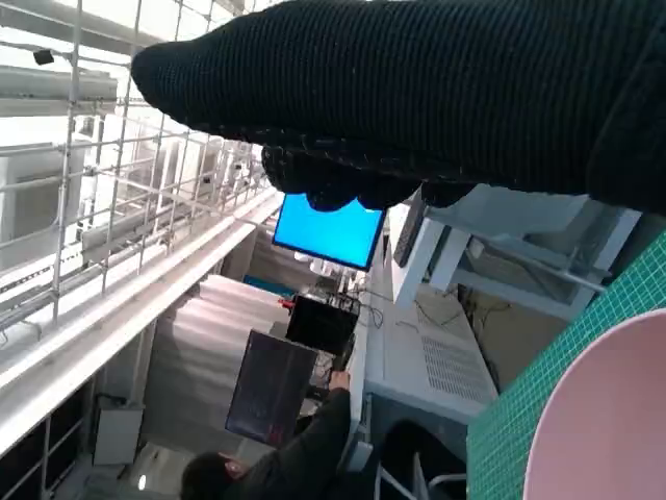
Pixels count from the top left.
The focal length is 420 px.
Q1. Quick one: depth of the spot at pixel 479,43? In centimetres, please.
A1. That's 6.1 cm.

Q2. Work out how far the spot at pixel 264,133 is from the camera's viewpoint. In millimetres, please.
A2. Looks like 78 mm.

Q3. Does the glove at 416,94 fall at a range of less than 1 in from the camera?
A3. no

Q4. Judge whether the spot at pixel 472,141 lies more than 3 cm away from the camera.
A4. yes

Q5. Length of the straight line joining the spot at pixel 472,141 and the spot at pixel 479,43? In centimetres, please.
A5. They're about 1.4 cm apart.

